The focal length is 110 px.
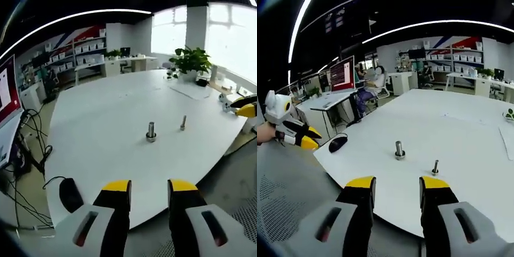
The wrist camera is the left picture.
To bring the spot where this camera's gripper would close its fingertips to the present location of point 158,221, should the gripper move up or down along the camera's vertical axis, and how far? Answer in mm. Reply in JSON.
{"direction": "down", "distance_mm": 163}

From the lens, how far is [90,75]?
493.5cm

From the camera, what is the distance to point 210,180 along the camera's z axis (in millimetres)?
244

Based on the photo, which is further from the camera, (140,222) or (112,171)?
(112,171)

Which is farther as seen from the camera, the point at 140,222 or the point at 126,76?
the point at 126,76

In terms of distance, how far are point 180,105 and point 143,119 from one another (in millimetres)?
233

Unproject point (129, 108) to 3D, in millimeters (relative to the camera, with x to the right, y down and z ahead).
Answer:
(5, -99, 555)

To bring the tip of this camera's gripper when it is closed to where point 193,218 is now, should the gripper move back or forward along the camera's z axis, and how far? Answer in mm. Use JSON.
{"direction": "back", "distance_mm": 78}

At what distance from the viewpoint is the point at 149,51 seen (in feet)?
12.70

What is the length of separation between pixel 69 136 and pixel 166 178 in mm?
401

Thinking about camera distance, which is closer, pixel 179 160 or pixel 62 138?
pixel 179 160

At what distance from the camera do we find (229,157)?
0.876 ft

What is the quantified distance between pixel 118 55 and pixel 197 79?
3.08 m

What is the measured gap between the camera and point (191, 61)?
75.6 cm

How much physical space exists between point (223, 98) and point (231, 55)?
7.196 ft

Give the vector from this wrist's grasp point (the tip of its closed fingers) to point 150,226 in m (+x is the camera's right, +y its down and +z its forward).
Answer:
(0.020, 0.170, 0.060)

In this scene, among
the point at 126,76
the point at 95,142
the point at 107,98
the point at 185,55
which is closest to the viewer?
the point at 95,142

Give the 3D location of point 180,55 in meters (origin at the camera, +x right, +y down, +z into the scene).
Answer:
(0.464, -0.716, 0.845)

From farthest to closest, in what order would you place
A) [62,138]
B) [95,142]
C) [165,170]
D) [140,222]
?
1. [62,138]
2. [95,142]
3. [165,170]
4. [140,222]

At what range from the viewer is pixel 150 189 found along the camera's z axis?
0.25 m

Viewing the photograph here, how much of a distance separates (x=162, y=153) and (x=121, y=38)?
616.9 cm

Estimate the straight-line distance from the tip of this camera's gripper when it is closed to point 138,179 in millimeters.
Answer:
175

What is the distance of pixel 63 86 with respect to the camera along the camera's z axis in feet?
14.68

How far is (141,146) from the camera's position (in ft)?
1.19

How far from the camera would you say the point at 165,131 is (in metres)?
0.41

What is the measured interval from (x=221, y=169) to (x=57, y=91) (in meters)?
5.16

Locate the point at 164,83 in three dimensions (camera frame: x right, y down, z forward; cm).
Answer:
(28.4, -37.2, 84.0)
